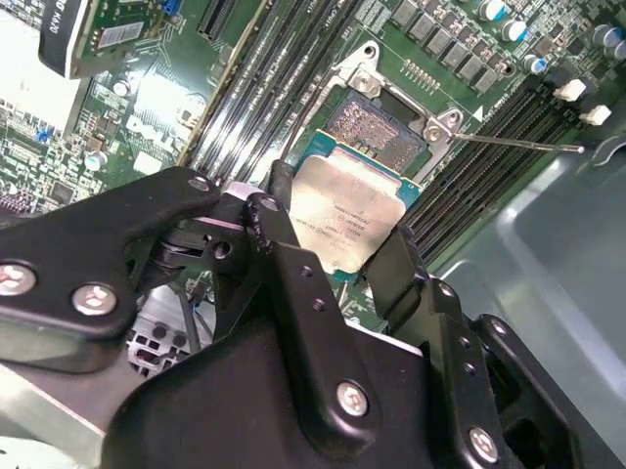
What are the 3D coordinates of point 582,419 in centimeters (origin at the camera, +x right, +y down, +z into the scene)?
(6.3, 4.4, 9.0)

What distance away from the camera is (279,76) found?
0.628 feet

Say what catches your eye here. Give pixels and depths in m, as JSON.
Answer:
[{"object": "cpu", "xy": [344, 215], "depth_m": 0.144}, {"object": "open socket", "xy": [378, 130], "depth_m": 0.204}]

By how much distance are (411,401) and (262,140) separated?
163 millimetres

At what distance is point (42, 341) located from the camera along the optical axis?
0.177ft

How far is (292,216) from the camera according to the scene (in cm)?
14.4

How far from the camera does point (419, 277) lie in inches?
4.94

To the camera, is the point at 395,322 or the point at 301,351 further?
the point at 395,322

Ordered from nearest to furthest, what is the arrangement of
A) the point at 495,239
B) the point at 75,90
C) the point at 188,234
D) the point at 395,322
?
1. the point at 188,234
2. the point at 395,322
3. the point at 75,90
4. the point at 495,239

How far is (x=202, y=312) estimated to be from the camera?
296mm

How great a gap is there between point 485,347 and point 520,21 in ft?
0.493

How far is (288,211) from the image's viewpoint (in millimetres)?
119

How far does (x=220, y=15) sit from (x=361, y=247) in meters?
0.120

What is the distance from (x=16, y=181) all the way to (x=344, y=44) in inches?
7.95

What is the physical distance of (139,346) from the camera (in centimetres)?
29.6

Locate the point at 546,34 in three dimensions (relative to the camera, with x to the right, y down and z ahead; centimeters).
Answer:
(11.2, -9.4, 18.2)

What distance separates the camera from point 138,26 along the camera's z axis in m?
0.152

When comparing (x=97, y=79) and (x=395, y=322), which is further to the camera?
(x=97, y=79)
